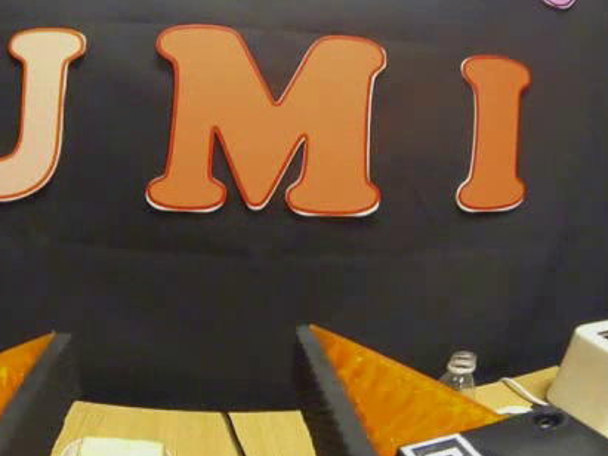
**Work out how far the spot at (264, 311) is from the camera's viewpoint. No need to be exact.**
682 millimetres

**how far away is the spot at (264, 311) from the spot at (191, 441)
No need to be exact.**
243 millimetres

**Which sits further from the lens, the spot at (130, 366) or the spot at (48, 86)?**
The spot at (130, 366)

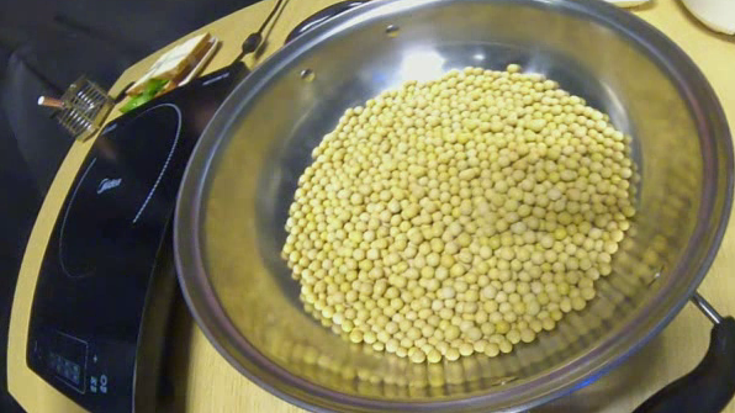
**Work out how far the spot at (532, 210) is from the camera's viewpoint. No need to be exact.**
159 millimetres

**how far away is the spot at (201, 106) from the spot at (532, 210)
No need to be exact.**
272 millimetres

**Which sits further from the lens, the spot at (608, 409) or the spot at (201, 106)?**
The spot at (201, 106)

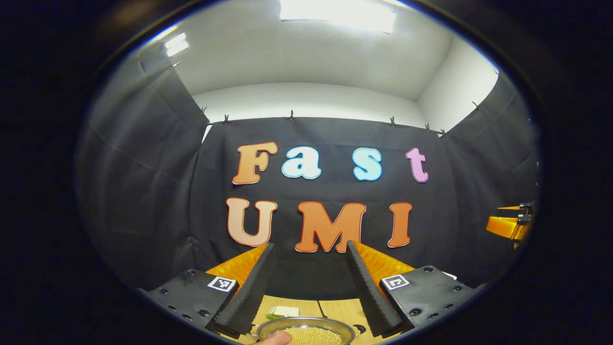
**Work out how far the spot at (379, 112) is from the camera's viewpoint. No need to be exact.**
1635 millimetres

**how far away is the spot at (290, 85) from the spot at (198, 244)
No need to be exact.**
2296 millimetres

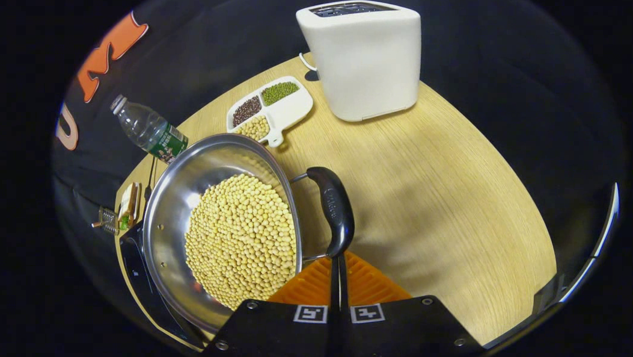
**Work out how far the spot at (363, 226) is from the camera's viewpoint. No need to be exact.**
183 millimetres

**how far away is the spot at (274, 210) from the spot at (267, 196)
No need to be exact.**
22 millimetres

